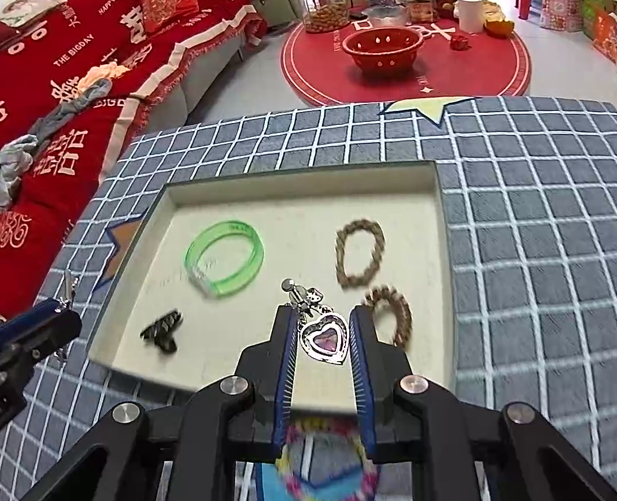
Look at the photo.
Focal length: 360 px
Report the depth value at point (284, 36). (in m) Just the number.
2.22
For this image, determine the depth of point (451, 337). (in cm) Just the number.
21
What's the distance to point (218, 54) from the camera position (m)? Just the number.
1.64
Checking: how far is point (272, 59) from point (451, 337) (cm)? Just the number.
218
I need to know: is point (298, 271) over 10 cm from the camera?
yep
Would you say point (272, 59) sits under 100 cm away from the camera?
nope
